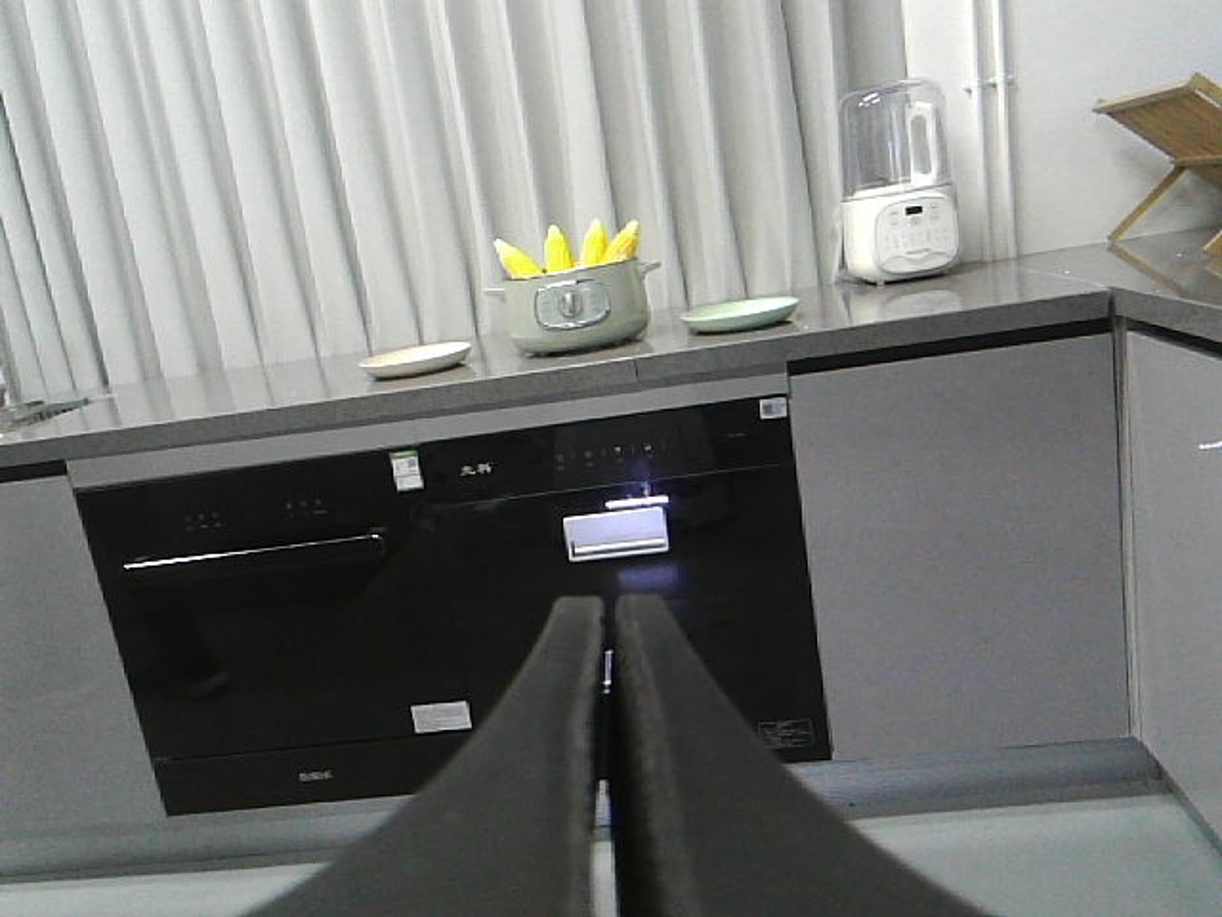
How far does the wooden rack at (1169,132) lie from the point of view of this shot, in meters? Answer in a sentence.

Relative to the camera, the wooden rack at (1169,132) sits at a depth of 1.742 meters.

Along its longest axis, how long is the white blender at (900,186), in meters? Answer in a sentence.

Measured along its longest side, the white blender at (900,186) is about 0.368 meters.

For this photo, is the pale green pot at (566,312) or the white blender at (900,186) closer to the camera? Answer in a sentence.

Comparing how far the pale green pot at (566,312) and the white blender at (900,186) are from the camera, the nearer is the pale green pot.

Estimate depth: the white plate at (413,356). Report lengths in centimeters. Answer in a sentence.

In this image, the depth of the white plate at (413,356) is roughly 167.9 centimeters.

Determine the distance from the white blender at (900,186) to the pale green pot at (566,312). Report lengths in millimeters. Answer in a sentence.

A straight line from the white blender at (900,186) to the pale green pot at (566,312) would be 735 millimeters long.

